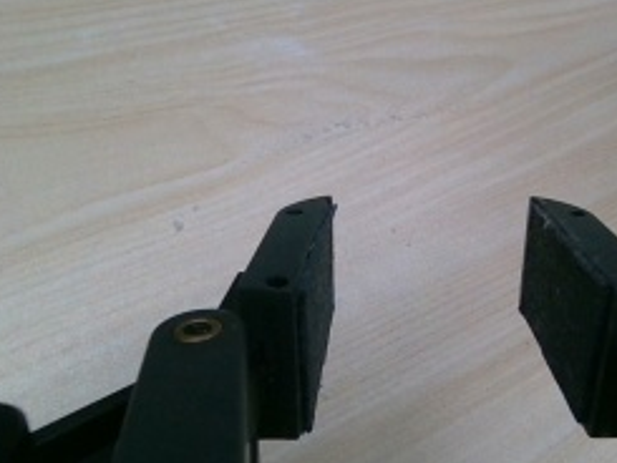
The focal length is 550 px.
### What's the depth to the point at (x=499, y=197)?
~18.5 centimeters.

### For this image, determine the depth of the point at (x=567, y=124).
~20.7 centimeters.

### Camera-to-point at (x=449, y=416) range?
~14.4 centimeters.

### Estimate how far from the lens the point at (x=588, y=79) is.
~22.4 centimeters.

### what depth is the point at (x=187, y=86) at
~20.0 centimeters.

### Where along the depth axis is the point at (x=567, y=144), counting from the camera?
~20.2 centimeters.

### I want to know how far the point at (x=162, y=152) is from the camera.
~18.4 centimeters.

